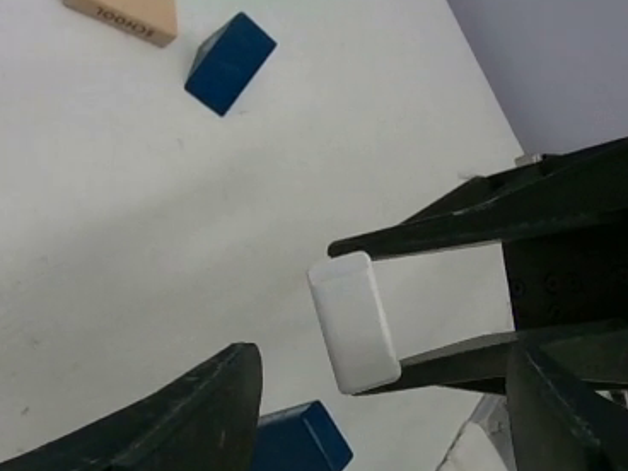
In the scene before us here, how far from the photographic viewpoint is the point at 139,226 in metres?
0.354

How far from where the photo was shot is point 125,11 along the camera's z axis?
15.19 inches

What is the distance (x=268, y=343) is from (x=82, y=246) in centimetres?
11.2

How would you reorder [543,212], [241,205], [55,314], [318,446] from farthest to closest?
[241,205] → [55,314] → [318,446] → [543,212]

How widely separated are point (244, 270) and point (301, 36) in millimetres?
222

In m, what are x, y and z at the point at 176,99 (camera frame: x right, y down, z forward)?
(-0.078, -0.078, 0.407)

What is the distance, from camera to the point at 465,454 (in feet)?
1.551

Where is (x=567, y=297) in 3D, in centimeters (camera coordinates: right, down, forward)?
(9.0, 2.2, 22.7)

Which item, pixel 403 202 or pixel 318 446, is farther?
pixel 403 202

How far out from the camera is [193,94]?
41.6 centimetres

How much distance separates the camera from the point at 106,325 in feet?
1.054

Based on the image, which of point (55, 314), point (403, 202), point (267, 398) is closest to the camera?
point (55, 314)

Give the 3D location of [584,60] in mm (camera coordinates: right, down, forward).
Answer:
(301, -196, 718)

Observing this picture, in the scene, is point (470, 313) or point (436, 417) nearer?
point (436, 417)

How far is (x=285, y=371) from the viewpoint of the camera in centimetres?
38.4

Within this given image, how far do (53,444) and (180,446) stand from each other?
0.64 inches

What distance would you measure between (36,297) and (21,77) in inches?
4.35

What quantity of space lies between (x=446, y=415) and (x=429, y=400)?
2.2 cm

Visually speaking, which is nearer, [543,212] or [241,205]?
[543,212]

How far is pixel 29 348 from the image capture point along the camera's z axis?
29.4cm

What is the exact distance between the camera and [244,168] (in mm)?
424

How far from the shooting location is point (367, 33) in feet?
2.006

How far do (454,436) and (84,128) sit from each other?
31.6 centimetres
